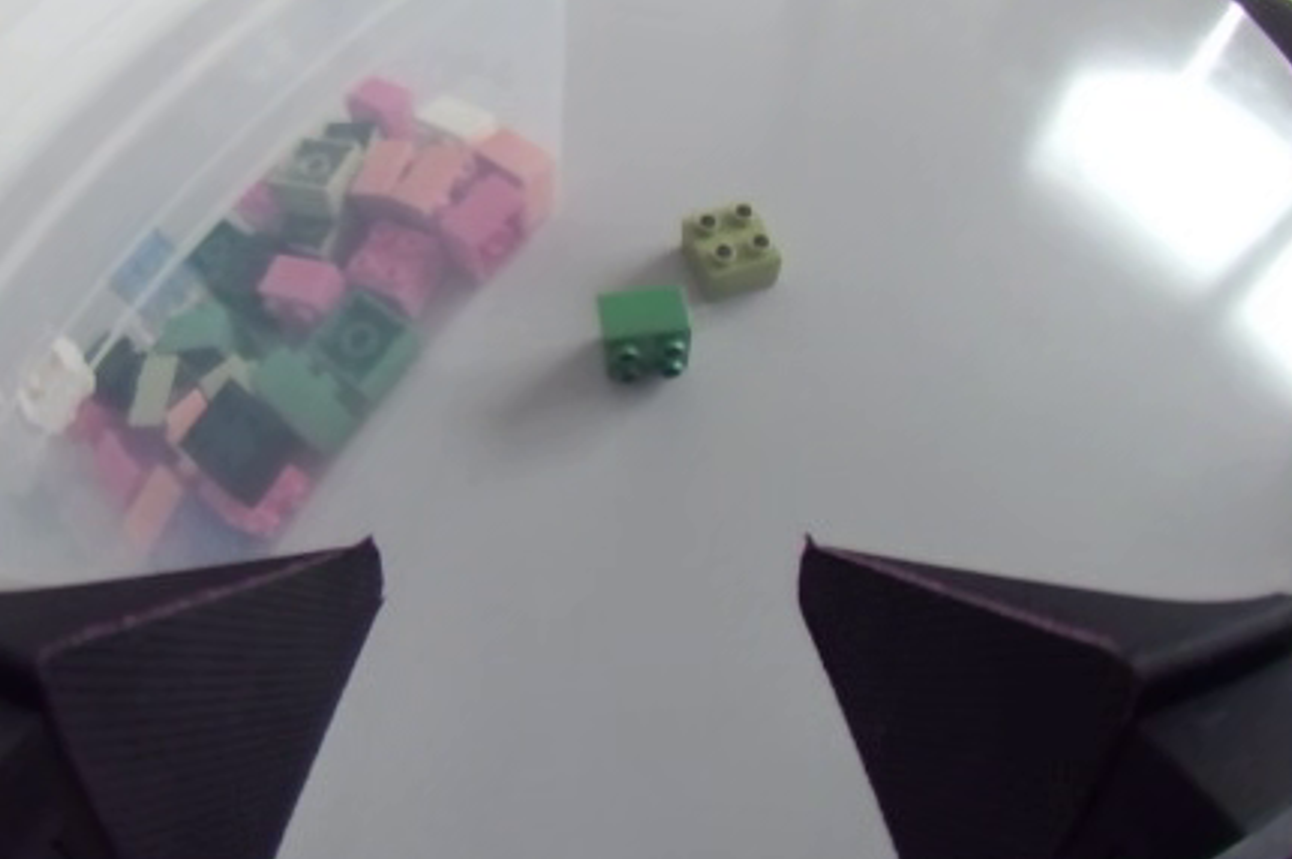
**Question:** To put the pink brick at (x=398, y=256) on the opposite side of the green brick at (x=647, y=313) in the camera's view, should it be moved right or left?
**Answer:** Right.

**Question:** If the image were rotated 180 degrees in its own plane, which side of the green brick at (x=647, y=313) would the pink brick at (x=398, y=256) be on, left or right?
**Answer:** Right.

